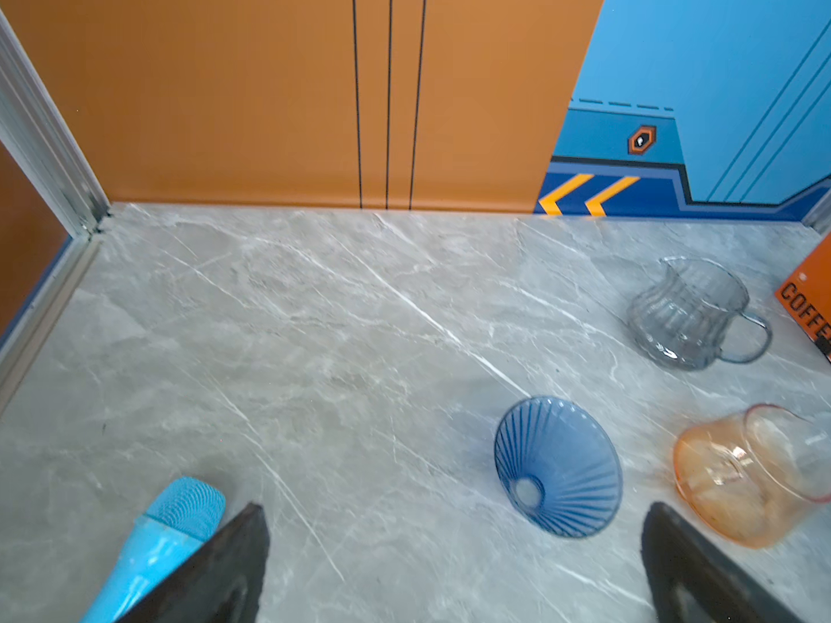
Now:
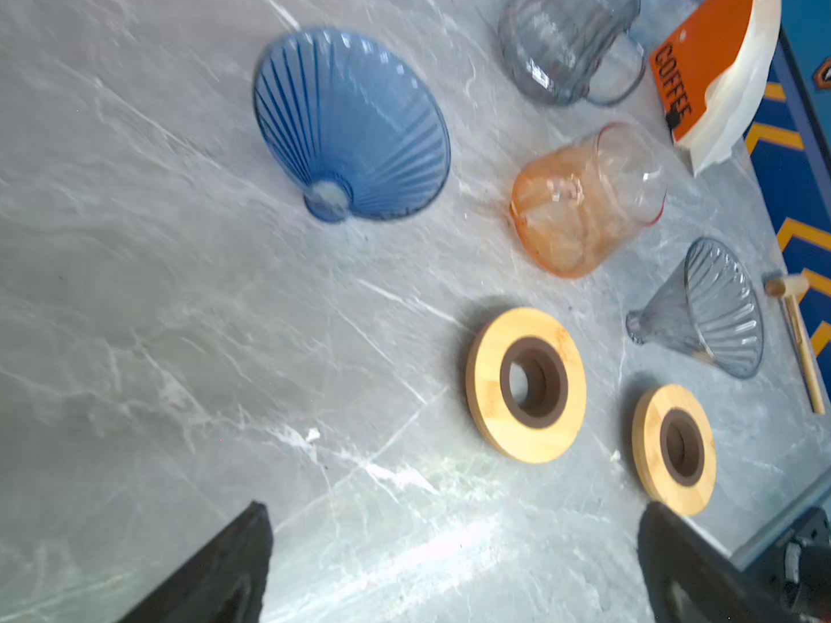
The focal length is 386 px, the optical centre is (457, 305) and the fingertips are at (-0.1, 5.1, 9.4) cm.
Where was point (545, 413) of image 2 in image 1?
out of view
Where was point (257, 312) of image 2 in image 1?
[488, 602]
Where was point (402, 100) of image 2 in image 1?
[585, 434]
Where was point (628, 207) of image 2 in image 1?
[799, 486]
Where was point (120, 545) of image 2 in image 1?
out of view
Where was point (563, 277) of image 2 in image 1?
[751, 546]
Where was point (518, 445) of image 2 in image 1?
out of view
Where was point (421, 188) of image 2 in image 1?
[605, 505]
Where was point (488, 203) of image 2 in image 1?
[652, 473]
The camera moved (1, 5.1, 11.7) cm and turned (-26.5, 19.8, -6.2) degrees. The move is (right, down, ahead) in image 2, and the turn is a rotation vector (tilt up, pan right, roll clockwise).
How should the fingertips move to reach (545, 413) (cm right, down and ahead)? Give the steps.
Same point in image 1: out of view, so can't triangulate
Depth by eye ≈ 27.2 cm
Right of the camera ≈ 6.2 cm
Down from the camera ≈ 7.1 cm
From the fingertips = (right, down, depth) - fingertips = (6.2, 7.1, 27.2) - (-0.1, 5.1, 9.4) = (6.3, 2.0, 17.8) cm
Would the fingertips close on that exact spot? no
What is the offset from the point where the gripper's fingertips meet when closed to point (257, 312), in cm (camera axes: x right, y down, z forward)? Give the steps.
Same point in image 1: (488, 602)
Lens distortion: small
Without the rotation = (488, 602) rotated by (26.5, -19.8, 6.2) degrees = (338, 381)
Shift in x = 338 - 257 = 81 px
Pixels from centre = 338 - 457 = -119 px
Depth = (focal length * move right - pixels from centre * move ahead) / shift = (386 * 1 - (-119) * 11.7) / 81 = (386 - (-1392.3)) / 81 = 1778.3 / 81 = 22.0 cm
Right of the camera = (x - centre x) * depth / focal length = (257 - 457) * 22.0 / 386 = -11.4 cm
Down from the camera = (y - centre y) * depth / focal length = (312 - 305) * 22.0 / 386 = 0.4 cm
From the fingertips = (right, down, depth) - fingertips = (-11.4, 0.4, 22.0) - (-0.1, 5.1, 9.4) = (-11.3, -4.7, 12.6) cm
Would the fingertips close on that exact spot? no
